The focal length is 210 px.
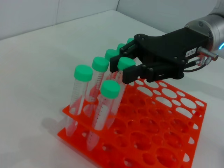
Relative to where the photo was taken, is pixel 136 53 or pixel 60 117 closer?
pixel 136 53

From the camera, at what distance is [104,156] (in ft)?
0.948

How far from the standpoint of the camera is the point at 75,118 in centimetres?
27.0

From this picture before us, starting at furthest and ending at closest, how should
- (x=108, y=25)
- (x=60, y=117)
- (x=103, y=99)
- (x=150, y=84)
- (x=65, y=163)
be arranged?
(x=108, y=25), (x=150, y=84), (x=60, y=117), (x=65, y=163), (x=103, y=99)

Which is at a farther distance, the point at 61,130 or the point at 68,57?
the point at 68,57

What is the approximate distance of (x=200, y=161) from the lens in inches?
13.47

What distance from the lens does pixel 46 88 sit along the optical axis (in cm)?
37.7

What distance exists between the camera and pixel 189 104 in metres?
0.452

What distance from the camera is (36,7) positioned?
502mm

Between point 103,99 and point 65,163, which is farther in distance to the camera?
point 65,163

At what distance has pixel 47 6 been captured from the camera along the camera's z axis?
532 mm

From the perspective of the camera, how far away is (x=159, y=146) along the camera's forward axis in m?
0.270

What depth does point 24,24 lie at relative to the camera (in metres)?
0.496

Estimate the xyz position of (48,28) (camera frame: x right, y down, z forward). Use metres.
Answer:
(-0.162, -0.148, 0.566)

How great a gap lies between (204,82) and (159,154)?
1.235 ft

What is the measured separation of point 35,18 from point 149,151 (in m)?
0.419

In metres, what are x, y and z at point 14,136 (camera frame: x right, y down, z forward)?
(-0.125, 0.068, 0.284)

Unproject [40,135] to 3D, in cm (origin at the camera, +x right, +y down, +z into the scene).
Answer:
(-9.5, 7.0, 29.7)

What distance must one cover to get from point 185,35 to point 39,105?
244mm

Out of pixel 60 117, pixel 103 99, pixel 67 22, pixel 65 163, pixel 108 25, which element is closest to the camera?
pixel 103 99

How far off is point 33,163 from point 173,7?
736 millimetres

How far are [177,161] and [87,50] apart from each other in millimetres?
354

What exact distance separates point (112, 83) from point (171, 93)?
0.243 meters
